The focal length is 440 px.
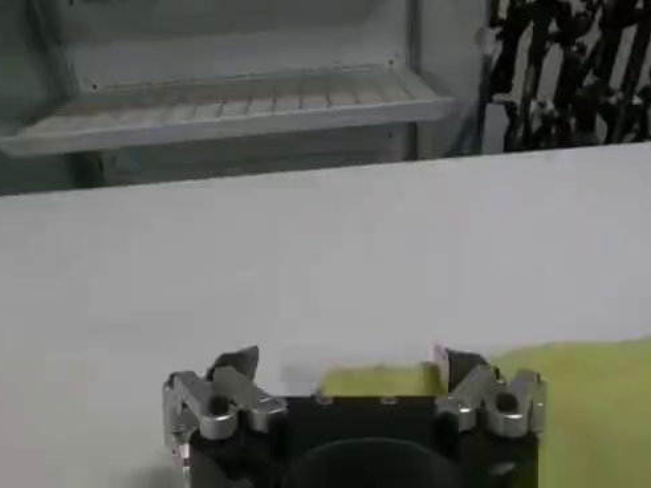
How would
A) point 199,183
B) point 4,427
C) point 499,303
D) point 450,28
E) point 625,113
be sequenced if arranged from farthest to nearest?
point 625,113 → point 450,28 → point 199,183 → point 499,303 → point 4,427

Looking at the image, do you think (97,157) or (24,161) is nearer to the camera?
(24,161)

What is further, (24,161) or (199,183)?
(24,161)

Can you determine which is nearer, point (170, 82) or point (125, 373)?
point (125, 373)

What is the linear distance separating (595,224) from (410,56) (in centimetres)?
91.6

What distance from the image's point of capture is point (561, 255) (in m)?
0.307

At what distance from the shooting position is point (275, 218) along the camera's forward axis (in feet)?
1.233

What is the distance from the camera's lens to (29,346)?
0.843 feet

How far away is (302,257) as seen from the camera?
1.056 ft

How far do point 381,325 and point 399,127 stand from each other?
1.043m

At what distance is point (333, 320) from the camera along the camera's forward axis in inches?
10.34

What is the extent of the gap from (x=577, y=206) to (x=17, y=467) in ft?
1.342

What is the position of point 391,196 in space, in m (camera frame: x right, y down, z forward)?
(0.060, -0.042, 0.398)

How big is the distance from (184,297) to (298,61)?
101.0 centimetres

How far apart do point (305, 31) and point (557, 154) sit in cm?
85.5

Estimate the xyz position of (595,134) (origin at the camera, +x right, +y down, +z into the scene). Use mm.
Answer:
(676, -273, 1096)

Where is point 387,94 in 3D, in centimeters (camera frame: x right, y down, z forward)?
(13.4, -32.1, 94.7)

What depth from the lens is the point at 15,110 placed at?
0.924m

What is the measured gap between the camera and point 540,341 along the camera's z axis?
0.783 feet

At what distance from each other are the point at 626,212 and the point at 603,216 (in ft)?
0.071

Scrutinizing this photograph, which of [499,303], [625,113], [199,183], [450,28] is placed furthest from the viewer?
[625,113]

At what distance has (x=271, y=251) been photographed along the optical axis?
331 millimetres

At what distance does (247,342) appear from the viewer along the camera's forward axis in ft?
0.820
